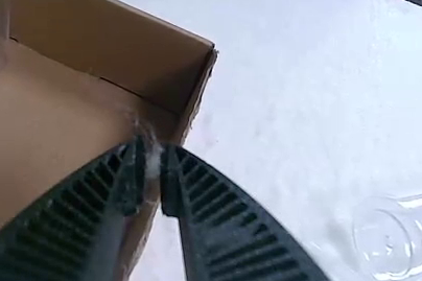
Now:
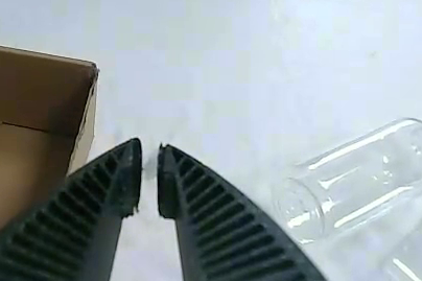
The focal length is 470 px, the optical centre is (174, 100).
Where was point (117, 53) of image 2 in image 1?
[214, 36]
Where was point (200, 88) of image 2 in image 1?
[291, 92]
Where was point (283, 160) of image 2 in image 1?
[367, 188]
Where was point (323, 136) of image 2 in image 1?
[410, 174]
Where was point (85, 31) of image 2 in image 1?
[185, 6]
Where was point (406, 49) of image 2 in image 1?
out of view
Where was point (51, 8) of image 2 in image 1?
out of view
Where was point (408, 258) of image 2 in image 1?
out of view
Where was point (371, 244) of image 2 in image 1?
out of view
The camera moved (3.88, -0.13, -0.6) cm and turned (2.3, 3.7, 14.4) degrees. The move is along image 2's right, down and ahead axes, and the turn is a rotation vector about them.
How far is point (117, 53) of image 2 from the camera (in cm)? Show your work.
Match in image 1: (214, 36)
Lens distortion: small
Corrected for the turn = (214, 36) rotated by (-2.3, -3.7, -14.4) degrees = (169, 51)
Parallax in x = 169 - 117 = 52 px
Pixels from centre = 169 - 174 = -5 px
Depth = (focal length * move right - pixels from centre * move ahead) / parallax = (470 * 3.88 - (-5) * (-0.6)) / 52 = (1823.6 - 3) / 52 = 1820.6 / 52 = 35.0 cm
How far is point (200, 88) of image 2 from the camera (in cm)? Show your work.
Match in image 1: (291, 92)
Lens distortion: small
Corrected for the turn = (291, 92) rotated by (-2.3, -3.7, -14.4) degrees = (256, 86)
Parallax in x = 256 - 200 = 56 px
Pixels from centre = 256 - 174 = 82 px
Depth = (focal length * move right - pixels from centre * move ahead) / parallax = (470 * 3.88 - 82 * (-0.6)) / 56 = (1823.6 - (-49.2)) / 56 = 1872.8 / 56 = 33.4 cm
